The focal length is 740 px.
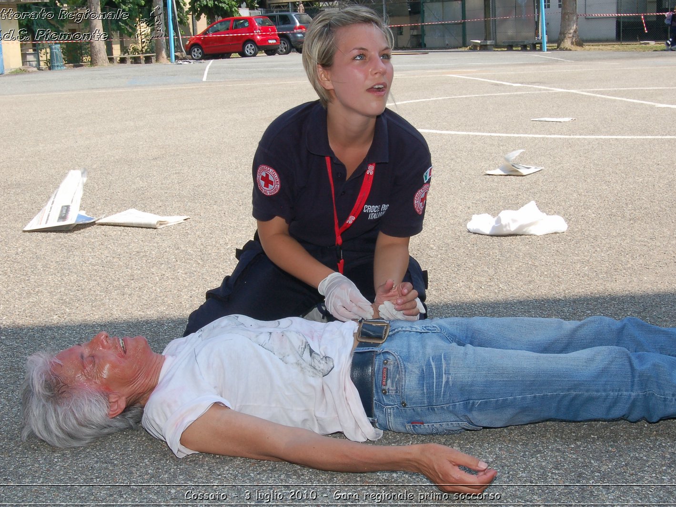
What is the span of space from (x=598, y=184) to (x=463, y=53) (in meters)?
21.2

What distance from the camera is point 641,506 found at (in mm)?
2162

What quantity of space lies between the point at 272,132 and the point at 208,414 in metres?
1.37

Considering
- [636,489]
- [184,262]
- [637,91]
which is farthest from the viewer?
[637,91]

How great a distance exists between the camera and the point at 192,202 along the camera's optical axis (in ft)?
19.8

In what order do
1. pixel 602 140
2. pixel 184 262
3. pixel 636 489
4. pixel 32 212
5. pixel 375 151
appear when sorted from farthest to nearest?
pixel 602 140 > pixel 32 212 > pixel 184 262 > pixel 375 151 > pixel 636 489

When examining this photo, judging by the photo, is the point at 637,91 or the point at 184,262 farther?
the point at 637,91

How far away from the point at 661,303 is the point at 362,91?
189cm

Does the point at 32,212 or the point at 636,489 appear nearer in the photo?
the point at 636,489

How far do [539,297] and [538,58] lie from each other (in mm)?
19208

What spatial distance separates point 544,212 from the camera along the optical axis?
5369 millimetres

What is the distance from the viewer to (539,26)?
2902 cm

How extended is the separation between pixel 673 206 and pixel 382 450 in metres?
4.06

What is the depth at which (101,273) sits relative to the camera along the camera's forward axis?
14.6 feet

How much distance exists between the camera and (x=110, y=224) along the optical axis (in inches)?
213

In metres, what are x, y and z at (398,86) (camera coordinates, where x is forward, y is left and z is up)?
(14.04, -1.16, 3.19)

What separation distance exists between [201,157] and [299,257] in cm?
492

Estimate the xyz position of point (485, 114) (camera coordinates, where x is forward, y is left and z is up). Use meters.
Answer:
(10.13, -2.04, 1.92)

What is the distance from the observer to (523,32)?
27.1 meters

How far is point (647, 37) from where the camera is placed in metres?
29.6

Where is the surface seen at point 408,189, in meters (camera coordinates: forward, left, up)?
(3.26, -0.31, 0.28)

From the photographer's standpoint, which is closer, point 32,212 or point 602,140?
point 32,212

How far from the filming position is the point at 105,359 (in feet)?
8.26
